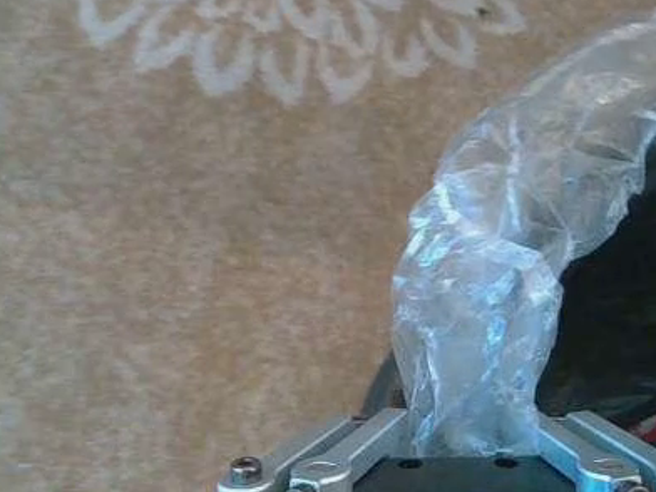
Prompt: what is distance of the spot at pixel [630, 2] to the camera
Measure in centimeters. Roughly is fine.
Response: 53

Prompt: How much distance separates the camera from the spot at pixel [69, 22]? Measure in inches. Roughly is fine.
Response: 19

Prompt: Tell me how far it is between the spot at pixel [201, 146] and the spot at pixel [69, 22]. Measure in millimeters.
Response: 128

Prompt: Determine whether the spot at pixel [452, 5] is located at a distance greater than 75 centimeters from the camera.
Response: no

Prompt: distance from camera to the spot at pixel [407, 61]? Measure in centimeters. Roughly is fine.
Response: 49

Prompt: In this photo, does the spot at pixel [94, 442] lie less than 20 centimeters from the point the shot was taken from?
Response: no

